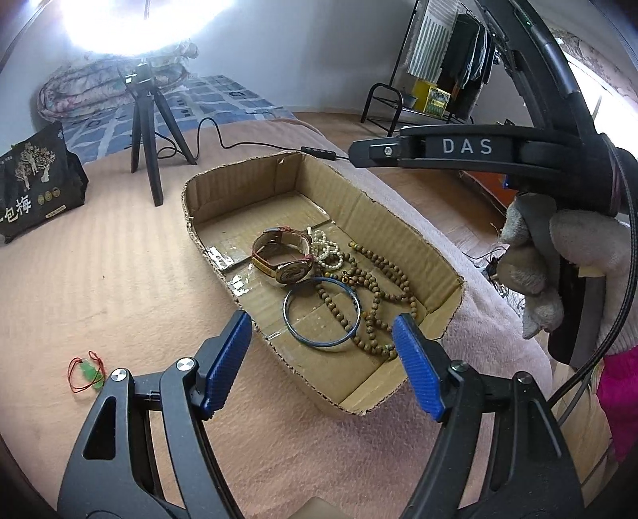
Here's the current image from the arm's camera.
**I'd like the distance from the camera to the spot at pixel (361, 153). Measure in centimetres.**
15.3 cm

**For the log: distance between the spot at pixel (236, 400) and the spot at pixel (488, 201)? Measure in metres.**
1.766 m

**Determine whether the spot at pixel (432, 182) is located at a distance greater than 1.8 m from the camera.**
nope

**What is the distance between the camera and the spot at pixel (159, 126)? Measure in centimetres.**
48.4 cm

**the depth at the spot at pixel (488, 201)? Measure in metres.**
1.360 m

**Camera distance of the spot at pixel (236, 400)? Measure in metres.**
0.158 m

